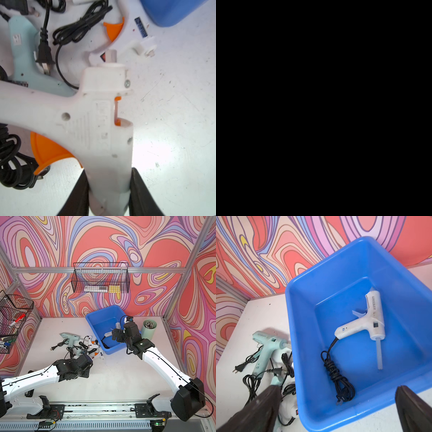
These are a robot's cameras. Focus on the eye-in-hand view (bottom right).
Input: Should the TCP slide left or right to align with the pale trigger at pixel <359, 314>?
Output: right
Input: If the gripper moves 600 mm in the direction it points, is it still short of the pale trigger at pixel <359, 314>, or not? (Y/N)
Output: N
